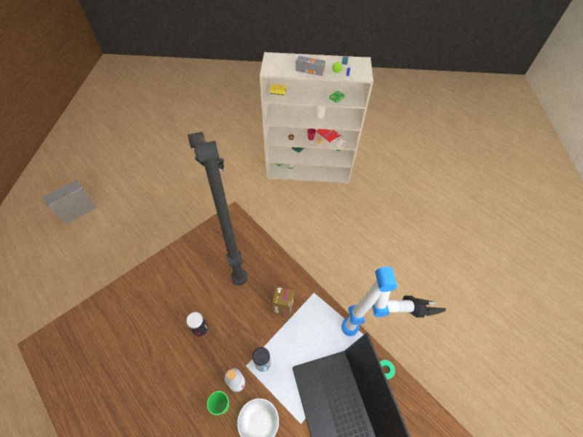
[request] which is deeper point (233, 268) or the bottle at pixel (235, 380)
Tell me briefly.
[reply] Point (233, 268).
[request] In this image, which is closer: the box at pixel (282, 301) or point (433, 247)? Tell me briefly.
[reply] The nearer one is the box at pixel (282, 301).
[request] Check which of point (350, 229) and point (322, 357) is farther from the camera. Tell me briefly.
[reply] Point (350, 229) is further away.
[request] Tell me the distance from the camera to the can at pixel (197, 324). I need it in m. Tell me briefly.
[reply] 1.3 meters.
